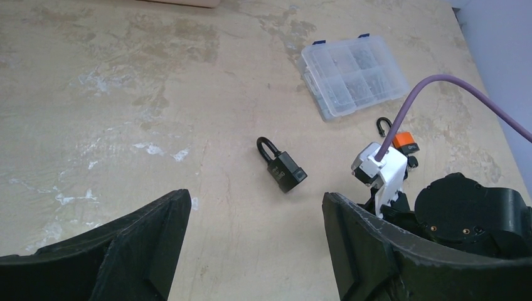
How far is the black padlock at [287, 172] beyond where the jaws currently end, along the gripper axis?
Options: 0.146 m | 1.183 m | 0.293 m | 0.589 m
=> 0.146 m
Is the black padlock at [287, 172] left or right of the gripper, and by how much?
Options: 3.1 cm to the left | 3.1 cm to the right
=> 3.1 cm to the right
